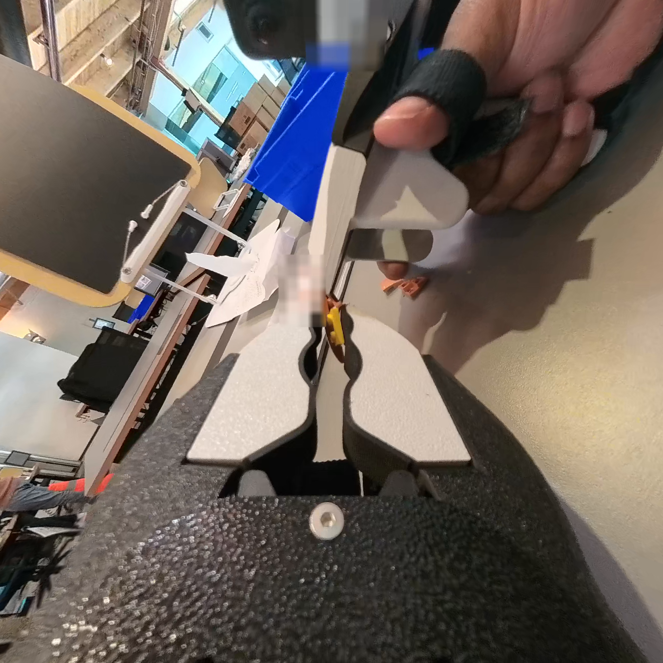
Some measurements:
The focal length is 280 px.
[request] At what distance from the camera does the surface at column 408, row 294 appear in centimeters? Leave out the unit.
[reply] 19.6
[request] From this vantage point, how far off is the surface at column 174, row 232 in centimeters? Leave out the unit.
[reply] 233.7
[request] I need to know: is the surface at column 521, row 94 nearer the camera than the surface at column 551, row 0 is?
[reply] no
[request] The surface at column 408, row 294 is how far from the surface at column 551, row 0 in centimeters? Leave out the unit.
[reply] 13.5
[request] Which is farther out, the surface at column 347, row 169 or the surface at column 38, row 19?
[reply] surface at column 38, row 19
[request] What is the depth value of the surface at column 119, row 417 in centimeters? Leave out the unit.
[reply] 153.7
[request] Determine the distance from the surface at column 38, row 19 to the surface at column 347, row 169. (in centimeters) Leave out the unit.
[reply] 591.1
